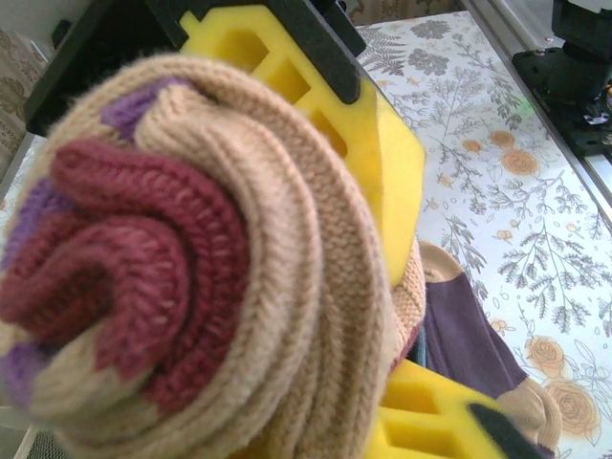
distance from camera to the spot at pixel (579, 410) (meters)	0.286
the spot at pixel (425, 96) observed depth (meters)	0.512
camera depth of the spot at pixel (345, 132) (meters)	0.068
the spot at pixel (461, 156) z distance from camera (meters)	0.444
